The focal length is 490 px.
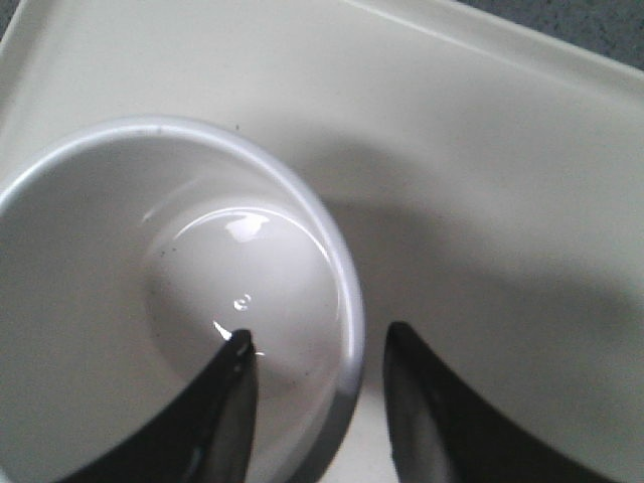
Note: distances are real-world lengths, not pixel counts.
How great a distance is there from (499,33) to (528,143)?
4.2 cm

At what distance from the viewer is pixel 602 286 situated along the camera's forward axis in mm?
179

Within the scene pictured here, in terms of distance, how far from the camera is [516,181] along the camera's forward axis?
7.28 inches

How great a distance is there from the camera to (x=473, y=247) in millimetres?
184

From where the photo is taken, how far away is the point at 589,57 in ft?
0.582

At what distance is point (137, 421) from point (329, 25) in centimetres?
15.9

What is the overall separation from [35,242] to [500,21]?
0.169m

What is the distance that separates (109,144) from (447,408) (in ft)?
0.299

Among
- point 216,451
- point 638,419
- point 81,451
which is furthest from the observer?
point 638,419

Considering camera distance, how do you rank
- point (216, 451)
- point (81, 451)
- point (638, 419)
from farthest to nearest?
point (638, 419)
point (81, 451)
point (216, 451)

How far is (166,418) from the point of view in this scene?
0.078 m

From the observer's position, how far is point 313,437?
10.2cm

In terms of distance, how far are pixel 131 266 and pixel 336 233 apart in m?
0.094

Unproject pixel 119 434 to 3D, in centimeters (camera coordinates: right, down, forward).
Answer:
(-5.7, 5.9, 14.4)

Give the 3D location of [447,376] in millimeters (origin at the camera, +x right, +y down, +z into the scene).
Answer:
(23, 26, 89)

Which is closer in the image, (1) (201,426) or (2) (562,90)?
(1) (201,426)

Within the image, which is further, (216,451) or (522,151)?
(522,151)

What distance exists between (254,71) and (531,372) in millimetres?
155

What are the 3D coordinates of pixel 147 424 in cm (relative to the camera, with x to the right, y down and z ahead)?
(-2.6, 3.0, 7.6)

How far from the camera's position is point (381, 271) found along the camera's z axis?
0.187m

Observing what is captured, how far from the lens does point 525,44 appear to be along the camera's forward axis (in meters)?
0.184

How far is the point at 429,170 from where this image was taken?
18.9 cm

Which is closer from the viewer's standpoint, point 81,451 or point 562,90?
point 81,451
